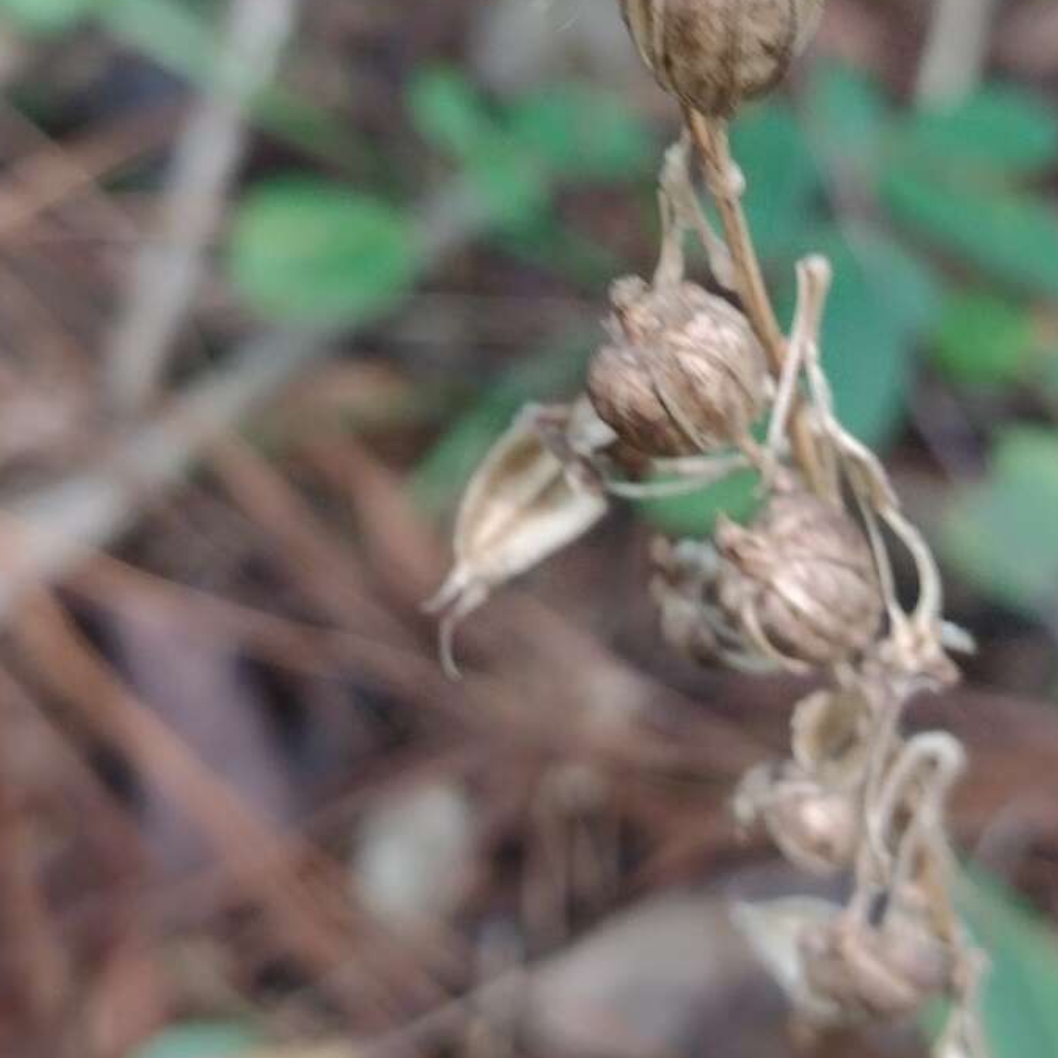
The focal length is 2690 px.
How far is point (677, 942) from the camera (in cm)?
34.5
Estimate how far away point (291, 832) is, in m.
0.371
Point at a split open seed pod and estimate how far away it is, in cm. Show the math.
Location: (517, 512)
Edges: (441, 644), (567, 410)
Apparent size = √((567 - 441)² + (644 - 410)²) = 266 px
True size ≈ 1.7 cm
Depth = focal length · true size / apparent size = 2690 · 1.7 / 266 = 17.2 cm
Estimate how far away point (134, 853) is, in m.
0.370
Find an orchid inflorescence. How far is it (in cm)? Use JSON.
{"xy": [705, 24], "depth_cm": 14.3}
